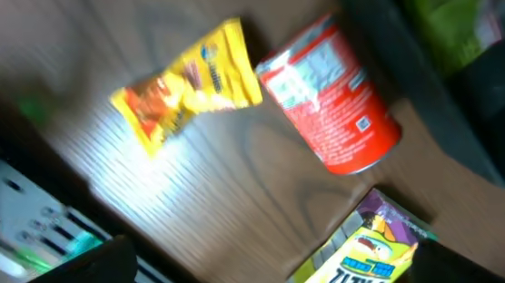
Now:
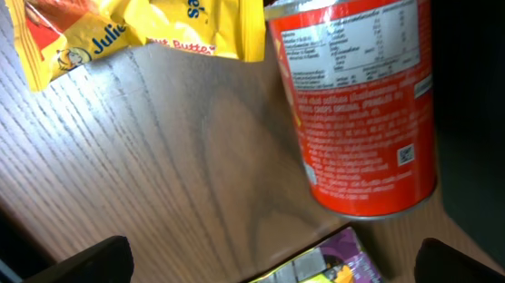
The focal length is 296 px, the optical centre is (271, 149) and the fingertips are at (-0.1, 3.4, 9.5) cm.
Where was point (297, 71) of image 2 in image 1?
[282, 100]
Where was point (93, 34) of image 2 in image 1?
[171, 119]
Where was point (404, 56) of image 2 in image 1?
[334, 70]
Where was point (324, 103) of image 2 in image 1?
[302, 112]
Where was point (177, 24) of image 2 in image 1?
[212, 98]
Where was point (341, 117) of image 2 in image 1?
[314, 116]
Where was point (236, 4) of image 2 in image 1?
[239, 77]
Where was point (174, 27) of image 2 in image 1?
[211, 101]
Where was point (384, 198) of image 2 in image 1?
[363, 154]
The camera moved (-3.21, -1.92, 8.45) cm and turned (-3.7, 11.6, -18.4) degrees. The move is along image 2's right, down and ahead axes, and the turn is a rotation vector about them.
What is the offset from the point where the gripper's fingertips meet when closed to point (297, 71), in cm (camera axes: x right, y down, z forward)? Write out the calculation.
In image 1: (282, 100)
Lens distortion: small
With the camera's turn undone = (282, 100) rotated by (3.7, -11.6, 18.4) degrees = (241, 76)
Parallax in x = 241 - 297 = -56 px
Pixels from centre = 241 - 271 = -30 px
Depth = (focal length * move right - pixels from centre * move ahead) / parallax = (296 * (-3.21) - (-30) * 8.45) / (-56) = (-950.16 - (-253.5)) / (-56) = -696.66 / (-56) = 12.4 cm
Right of the camera = (x - centre x) * depth / focal length = (297 - 271) * 12.4 / 296 = 1.1 cm
Down from the camera = (y - centre y) * depth / focal length = (71 - 149) * 12.4 / 296 = -3.3 cm
From the fingertips = (right, down, depth) - fingertips = (1.1, -3.3, 12.4) - (-0.1, 3.4, 9.5) = (1.2, -6.7, 2.9) cm
Between the fingers? no
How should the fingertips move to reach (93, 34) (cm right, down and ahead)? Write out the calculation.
In image 1: (171, 119)
Lens distortion: small
With the camera's turn undone = (171, 119) rotated by (3.7, -11.6, 18.4) degrees = (118, 53)
Parallax in x = 118 - 93 = 25 px
Pixels from centre = 118 - 271 = -153 px
Depth = (focal length * move right - pixels from centre * move ahead) / parallax = (296 * (-3.21) - (-153) * 8.45) / 25 = (-950.16 - (-1292.85)) / 25 = 342.69 / 25 = 13.7 cm
Right of the camera: about -8.4 cm
Down from the camera: about -5.4 cm
From the fingertips = (right, down, depth) - fingertips = (-8.4, -5.4, 13.7) - (-0.1, 3.4, 9.5) = (-8.3, -8.8, 4.2) cm
Between the fingers? no
